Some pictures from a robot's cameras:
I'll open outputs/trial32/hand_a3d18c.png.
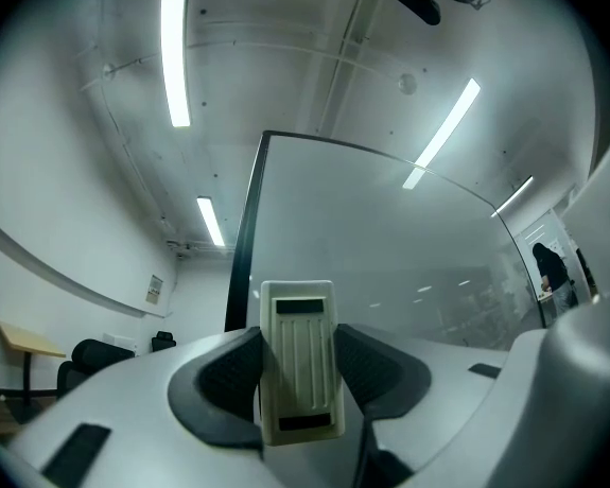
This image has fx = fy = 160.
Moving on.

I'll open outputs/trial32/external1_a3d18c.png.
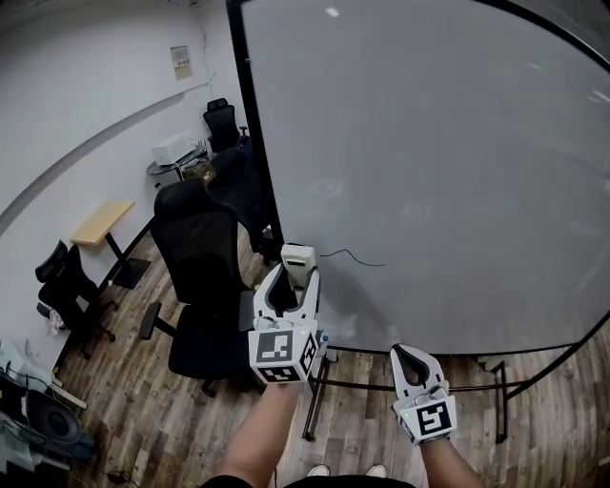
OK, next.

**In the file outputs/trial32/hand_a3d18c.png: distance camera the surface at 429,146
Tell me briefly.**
Approximately 4.9 ft.

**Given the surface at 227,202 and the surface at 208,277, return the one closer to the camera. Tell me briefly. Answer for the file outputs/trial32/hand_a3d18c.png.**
The surface at 227,202.

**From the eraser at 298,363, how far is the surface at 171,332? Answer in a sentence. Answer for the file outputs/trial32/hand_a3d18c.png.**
I get 14.1 ft.

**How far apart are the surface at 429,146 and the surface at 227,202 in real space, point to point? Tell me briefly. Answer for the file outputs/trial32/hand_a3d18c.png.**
Close to 10.4 ft.

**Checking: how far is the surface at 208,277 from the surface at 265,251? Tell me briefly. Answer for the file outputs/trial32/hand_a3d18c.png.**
Approximately 13.5 ft.

